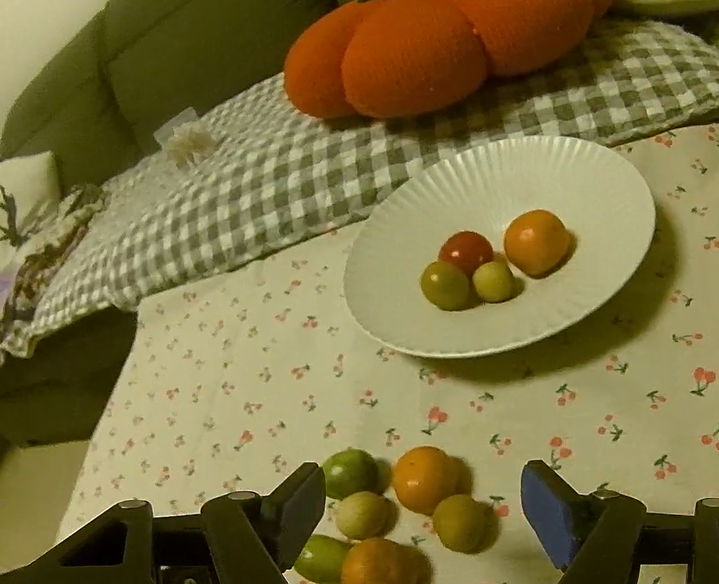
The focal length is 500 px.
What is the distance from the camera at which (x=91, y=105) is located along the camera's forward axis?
1.061 metres

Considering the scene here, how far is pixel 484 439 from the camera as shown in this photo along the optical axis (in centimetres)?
25.4

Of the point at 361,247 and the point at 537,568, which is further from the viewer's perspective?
the point at 361,247

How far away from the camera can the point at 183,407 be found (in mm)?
415

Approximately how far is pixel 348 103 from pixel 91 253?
0.500 m

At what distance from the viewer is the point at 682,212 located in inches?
11.50

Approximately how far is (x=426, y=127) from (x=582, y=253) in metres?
0.212

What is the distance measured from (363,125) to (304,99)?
6.5cm

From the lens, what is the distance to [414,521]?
0.789 ft

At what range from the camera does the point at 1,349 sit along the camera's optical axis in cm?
79.3

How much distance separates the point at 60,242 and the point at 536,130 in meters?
0.917

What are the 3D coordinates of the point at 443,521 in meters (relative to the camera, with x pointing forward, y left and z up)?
(0.213, -0.037, -0.106)

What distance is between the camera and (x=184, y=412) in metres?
0.408

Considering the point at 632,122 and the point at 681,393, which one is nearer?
the point at 681,393

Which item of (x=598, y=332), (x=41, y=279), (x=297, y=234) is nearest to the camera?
(x=598, y=332)

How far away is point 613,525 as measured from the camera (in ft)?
0.236

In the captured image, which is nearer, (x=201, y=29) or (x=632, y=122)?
(x=632, y=122)

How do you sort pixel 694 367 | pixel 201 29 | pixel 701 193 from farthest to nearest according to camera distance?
pixel 201 29
pixel 701 193
pixel 694 367

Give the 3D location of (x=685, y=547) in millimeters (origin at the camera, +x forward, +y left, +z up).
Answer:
(66, -57, -44)

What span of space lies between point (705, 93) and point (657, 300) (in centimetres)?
20.5

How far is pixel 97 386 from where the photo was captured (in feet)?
2.714

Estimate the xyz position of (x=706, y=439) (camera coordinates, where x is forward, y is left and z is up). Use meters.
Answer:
(0.186, -0.162, -0.066)

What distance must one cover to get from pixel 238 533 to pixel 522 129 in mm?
397
